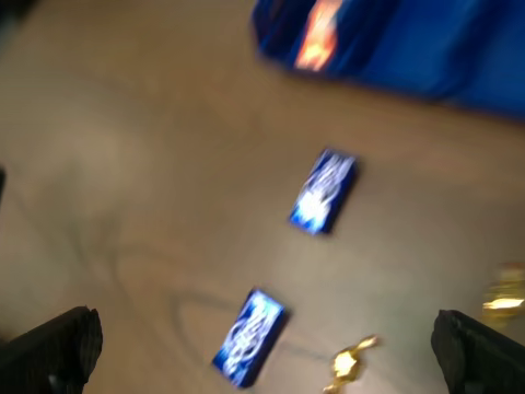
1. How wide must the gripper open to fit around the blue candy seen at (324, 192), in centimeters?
about 3.9 cm
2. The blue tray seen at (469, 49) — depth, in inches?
about 12.0 in
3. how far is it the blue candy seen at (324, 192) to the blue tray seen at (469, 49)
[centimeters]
about 17.4 cm
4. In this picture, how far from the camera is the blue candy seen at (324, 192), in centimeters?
about 32.6 cm
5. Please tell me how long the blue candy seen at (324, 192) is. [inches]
about 3.2 in
